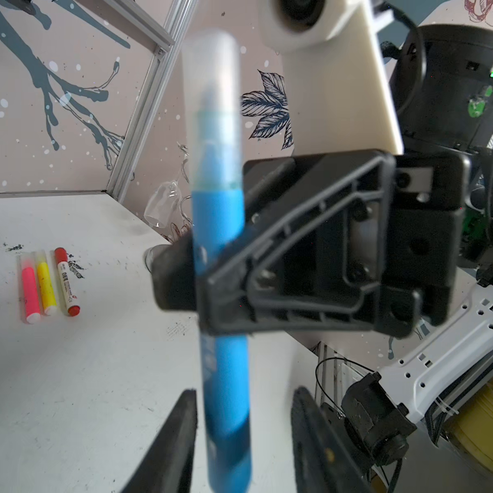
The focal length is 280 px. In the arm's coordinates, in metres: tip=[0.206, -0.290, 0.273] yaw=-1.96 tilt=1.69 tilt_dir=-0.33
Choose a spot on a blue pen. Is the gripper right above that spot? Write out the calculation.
Blue pen: pixel (220, 220)
Spot straight below the gripper: (243, 397)
Gap right in the image ≈ -0.032 m
Gap up in the image ≈ -0.003 m
Image right, in the arm's axes = (cos(yaw), sin(yaw)) = (cos(-1.96), sin(-1.96)) = (-0.379, -0.925)
Image up, in the arm's axes = (-sin(yaw), cos(yaw)) = (0.925, -0.379)
Move = gap right * image right + gap up * image up = -0.032 * (-0.379, -0.925) + (-0.003) * (0.925, -0.379) = (0.009, 0.031) m
Target = tip + move = (0.206, -0.290) + (0.009, 0.031) = (0.215, -0.259) m
Distance to move = sqrt(0.009^2 + 0.031^2) = 0.032 m
Lined up (within 0.02 m)? 0.032 >= 0.02, so no
